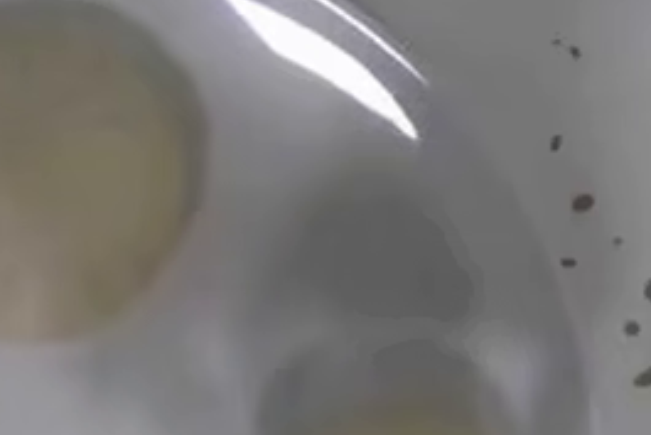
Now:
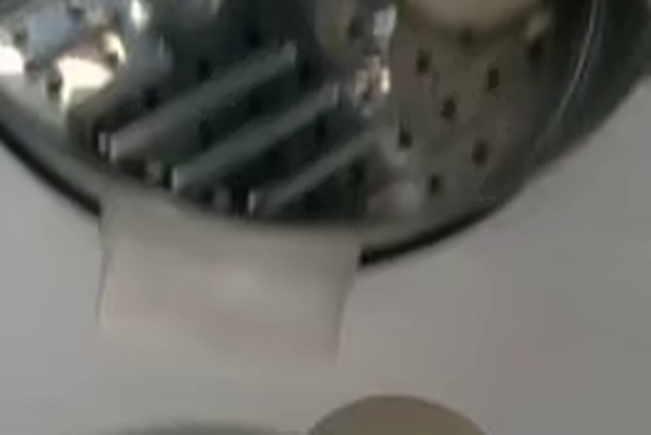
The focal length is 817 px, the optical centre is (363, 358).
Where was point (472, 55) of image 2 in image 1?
out of view
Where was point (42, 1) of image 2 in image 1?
out of view
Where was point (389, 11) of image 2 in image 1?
out of view
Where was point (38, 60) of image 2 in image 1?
out of view
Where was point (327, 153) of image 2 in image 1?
out of view
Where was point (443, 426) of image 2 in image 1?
moved
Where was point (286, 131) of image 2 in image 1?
out of view
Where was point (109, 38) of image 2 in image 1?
out of view
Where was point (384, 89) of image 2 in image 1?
out of view
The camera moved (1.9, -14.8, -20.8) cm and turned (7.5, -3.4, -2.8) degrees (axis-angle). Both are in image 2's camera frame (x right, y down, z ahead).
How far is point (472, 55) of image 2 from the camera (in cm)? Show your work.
Match in image 1: out of view, so can't triangulate
Depth ≈ 34.5 cm
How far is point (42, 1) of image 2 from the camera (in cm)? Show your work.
Match in image 1: out of view, so can't triangulate
Depth ≈ 30.9 cm
